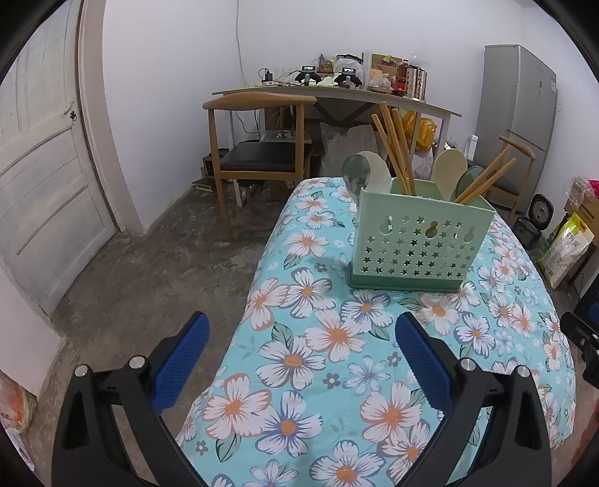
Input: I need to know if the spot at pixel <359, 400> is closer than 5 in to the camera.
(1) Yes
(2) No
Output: 2
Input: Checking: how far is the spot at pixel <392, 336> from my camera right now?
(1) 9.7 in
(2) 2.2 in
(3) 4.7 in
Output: 1
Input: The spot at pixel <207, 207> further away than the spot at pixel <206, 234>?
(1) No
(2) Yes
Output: 2
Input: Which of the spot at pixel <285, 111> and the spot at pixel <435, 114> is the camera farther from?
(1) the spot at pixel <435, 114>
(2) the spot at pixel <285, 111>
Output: 2
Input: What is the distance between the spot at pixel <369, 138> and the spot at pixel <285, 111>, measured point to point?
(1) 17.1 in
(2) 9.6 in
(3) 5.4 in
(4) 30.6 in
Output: 4
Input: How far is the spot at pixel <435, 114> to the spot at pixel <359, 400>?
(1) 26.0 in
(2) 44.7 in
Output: 2
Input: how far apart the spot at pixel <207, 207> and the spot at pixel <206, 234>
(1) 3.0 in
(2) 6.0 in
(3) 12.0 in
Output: 3
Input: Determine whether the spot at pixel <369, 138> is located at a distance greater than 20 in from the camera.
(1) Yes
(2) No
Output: 1
